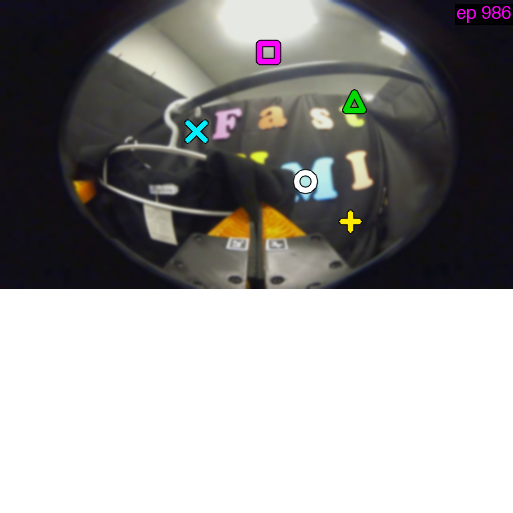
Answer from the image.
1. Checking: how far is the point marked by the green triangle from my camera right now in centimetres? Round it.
approximately 85 centimetres
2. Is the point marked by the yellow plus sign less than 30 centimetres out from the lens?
no
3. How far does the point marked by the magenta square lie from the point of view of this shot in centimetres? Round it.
approximately 157 centimetres
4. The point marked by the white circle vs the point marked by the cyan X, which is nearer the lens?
the point marked by the white circle
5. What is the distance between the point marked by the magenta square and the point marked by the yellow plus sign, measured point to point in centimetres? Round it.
approximately 258 centimetres
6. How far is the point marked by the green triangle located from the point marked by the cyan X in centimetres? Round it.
approximately 156 centimetres
